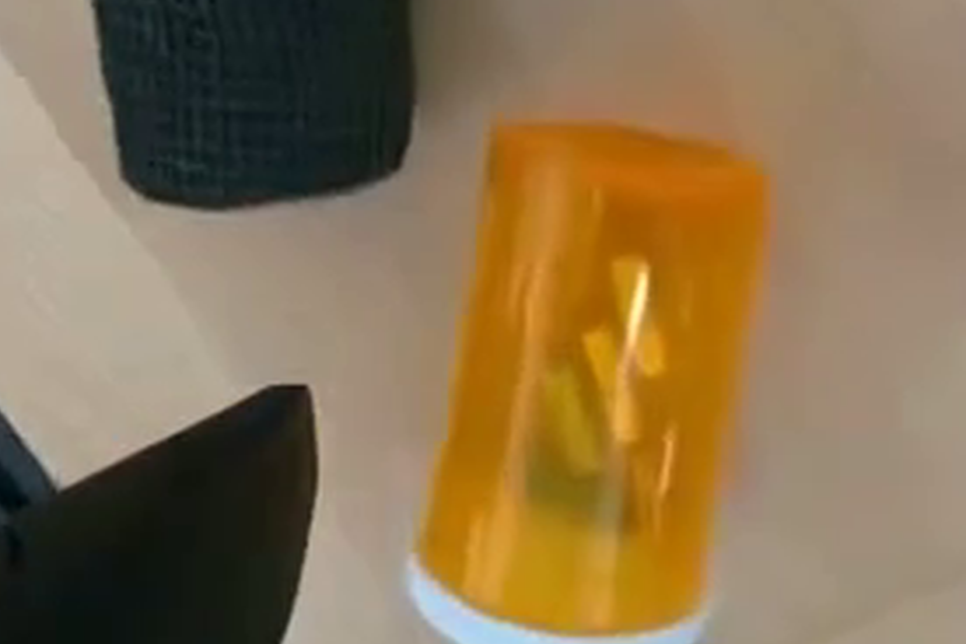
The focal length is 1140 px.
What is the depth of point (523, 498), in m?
0.156
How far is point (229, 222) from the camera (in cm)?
19.2
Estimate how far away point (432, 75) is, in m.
0.179
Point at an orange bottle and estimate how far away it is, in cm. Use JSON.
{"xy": [554, 579], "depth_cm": 15.9}
